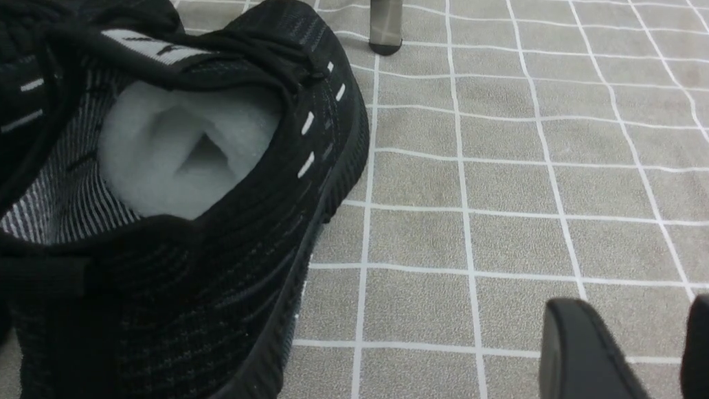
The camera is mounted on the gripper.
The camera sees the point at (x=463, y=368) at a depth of 246 millimetres.
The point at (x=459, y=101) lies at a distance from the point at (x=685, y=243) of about 153 millimetres.
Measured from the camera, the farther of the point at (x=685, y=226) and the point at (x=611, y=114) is the point at (x=611, y=114).
